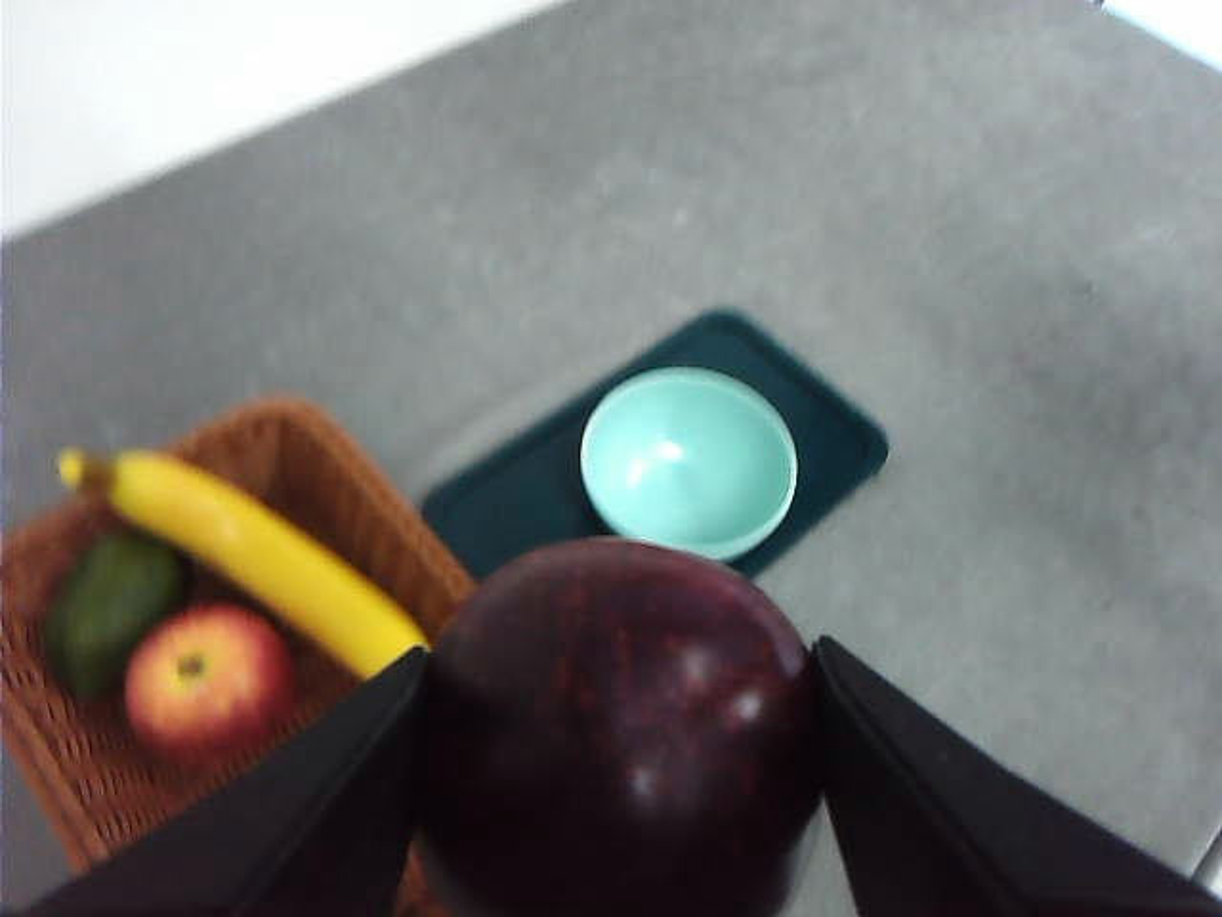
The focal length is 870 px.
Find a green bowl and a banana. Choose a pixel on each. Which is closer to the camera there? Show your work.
Green bowl: pixel (690, 461), depth ≈ 53.8 cm
Banana: pixel (247, 545), depth ≈ 43.0 cm
Compare the depths: 43.0 < 53.8
Closer: banana
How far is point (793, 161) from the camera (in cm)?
71.2
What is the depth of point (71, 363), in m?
0.56
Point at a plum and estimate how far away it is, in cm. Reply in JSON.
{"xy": [621, 738], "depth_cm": 9.5}
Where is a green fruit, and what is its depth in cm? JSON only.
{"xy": [109, 600], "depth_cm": 41.1}
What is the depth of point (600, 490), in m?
0.50
